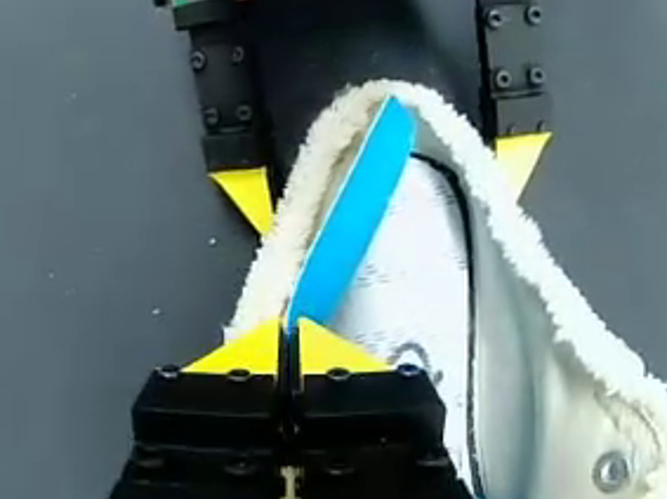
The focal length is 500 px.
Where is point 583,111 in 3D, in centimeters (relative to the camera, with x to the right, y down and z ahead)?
(11.0, -5.4, 19.1)

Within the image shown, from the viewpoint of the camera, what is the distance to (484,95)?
0.528 ft

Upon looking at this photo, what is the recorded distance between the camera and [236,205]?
18.9 centimetres

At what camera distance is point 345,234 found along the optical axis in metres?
0.120

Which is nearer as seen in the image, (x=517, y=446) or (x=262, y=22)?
(x=517, y=446)

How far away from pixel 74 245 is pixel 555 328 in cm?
17.8

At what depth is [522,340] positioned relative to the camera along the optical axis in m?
0.131

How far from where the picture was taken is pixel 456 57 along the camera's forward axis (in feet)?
0.640

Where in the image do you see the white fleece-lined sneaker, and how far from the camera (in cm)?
[606, 474], 9.2 cm

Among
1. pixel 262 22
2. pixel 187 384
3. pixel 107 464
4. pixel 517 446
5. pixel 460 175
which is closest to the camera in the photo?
pixel 187 384

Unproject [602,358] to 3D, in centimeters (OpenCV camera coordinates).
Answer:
(6.2, 2.8, 10.2)

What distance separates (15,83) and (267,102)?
0.130 meters

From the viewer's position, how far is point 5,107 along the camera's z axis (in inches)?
7.70

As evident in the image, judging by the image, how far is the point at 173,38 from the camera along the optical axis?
198 mm

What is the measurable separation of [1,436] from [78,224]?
0.108 meters

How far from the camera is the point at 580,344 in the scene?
0.107 meters

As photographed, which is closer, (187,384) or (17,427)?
(187,384)

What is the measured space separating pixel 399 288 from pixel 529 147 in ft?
0.211
